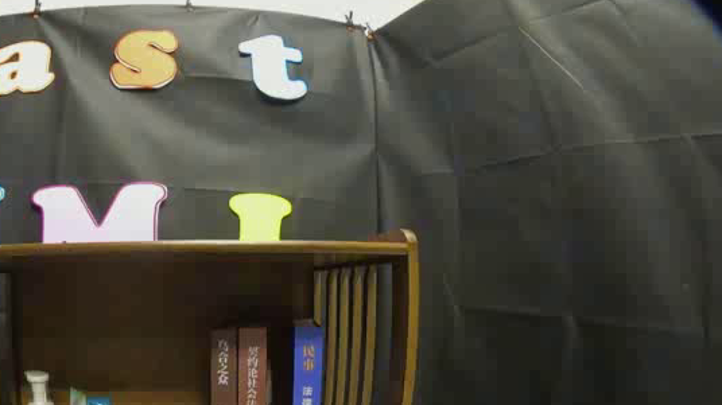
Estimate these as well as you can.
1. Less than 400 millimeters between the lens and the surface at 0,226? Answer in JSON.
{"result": false}
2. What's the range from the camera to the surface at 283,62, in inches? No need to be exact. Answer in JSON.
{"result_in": 51}
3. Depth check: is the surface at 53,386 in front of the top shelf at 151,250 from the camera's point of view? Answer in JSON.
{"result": false}
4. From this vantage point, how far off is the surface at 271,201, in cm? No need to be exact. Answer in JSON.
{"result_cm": 114}
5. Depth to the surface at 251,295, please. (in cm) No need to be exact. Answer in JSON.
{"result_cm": 71}
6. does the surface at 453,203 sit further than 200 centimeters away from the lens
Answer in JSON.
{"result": false}
